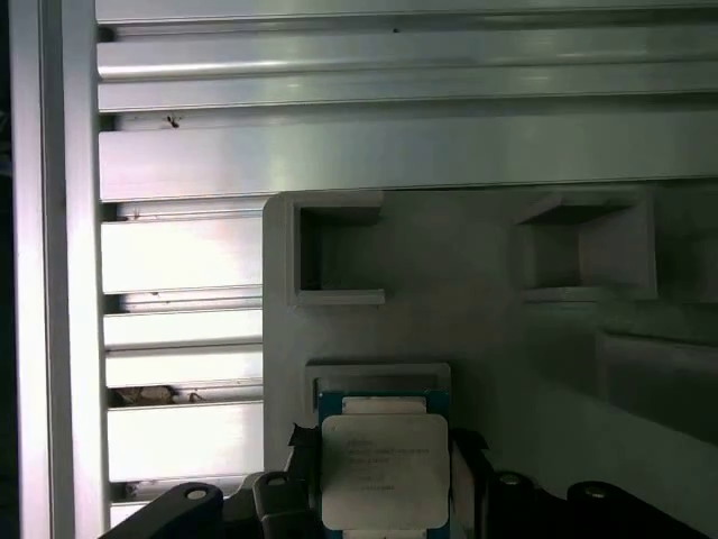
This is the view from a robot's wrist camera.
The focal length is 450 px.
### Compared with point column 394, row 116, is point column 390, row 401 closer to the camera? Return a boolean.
True

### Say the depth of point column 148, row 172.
192 mm

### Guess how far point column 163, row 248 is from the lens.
191 mm

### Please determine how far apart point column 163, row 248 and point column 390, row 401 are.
116 mm

